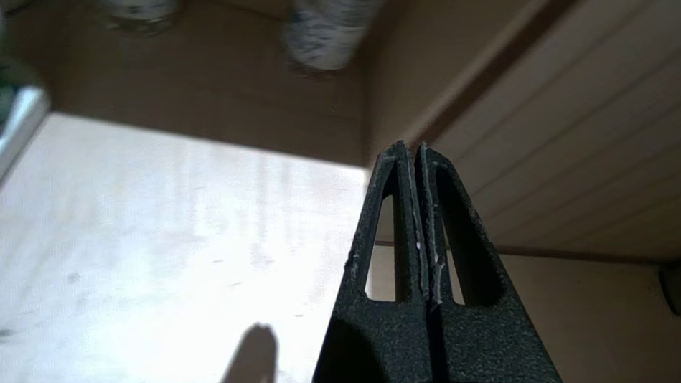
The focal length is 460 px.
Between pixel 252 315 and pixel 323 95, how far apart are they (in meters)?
0.218

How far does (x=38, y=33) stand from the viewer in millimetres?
389

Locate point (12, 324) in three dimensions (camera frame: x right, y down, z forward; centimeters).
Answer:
(-20.4, 8.3, 30.4)

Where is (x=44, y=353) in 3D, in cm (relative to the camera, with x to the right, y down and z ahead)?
(-18.4, 10.1, 30.3)

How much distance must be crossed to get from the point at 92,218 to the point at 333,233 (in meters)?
0.176

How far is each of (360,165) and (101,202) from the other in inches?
8.24

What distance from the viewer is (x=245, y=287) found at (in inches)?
13.61

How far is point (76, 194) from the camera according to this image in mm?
342

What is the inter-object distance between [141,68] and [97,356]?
0.236 m

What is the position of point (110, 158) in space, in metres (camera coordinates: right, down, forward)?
(-0.173, -0.025, 0.361)

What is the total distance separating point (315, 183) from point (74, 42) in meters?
0.233

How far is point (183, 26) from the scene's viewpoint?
44.1cm

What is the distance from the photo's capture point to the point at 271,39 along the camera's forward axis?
0.458m

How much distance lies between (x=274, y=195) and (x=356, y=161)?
85 mm

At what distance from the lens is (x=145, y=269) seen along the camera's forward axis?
333 mm

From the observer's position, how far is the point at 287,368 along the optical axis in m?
0.326

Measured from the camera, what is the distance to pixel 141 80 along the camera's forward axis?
1.327ft

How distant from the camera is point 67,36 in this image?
0.396 meters
